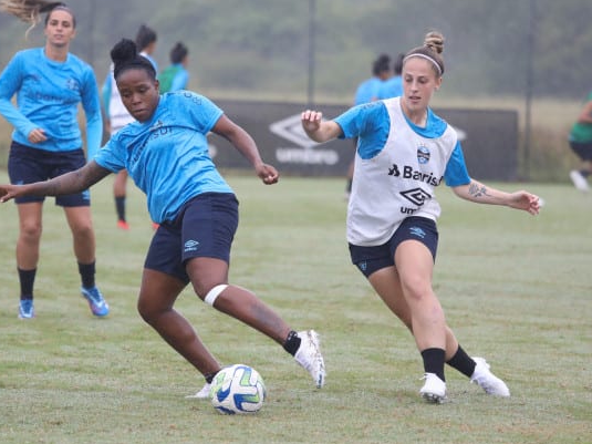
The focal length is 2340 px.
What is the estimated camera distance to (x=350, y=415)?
10622mm

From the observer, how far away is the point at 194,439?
961 cm

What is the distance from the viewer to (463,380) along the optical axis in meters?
12.7

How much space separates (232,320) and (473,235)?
38.3 feet

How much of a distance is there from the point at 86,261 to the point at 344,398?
5.37 metres

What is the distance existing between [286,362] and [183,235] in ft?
9.39

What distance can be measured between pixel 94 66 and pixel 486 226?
2346cm

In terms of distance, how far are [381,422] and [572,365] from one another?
3441 mm

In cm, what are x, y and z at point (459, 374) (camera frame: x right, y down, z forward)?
(92, 85, 1310)

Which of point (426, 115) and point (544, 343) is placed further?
point (544, 343)

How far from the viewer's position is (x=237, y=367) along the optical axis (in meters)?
10.8

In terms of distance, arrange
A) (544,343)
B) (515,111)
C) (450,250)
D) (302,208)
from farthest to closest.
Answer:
(515,111) > (302,208) > (450,250) > (544,343)

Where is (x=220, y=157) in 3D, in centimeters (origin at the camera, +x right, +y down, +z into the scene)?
(-147, -126, 4580)

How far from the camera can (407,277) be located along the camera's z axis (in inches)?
444

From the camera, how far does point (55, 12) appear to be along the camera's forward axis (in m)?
16.2

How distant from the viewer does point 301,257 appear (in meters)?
23.3

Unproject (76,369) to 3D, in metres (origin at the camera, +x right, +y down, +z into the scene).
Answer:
(-1.19, 0.80, 12.72)

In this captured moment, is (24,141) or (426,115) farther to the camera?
(24,141)

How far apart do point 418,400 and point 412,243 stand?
2.52 ft

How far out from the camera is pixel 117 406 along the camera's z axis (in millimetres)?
10822

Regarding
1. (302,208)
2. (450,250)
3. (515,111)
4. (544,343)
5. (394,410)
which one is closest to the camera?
(394,410)

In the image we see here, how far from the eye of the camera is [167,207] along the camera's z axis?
11.1m
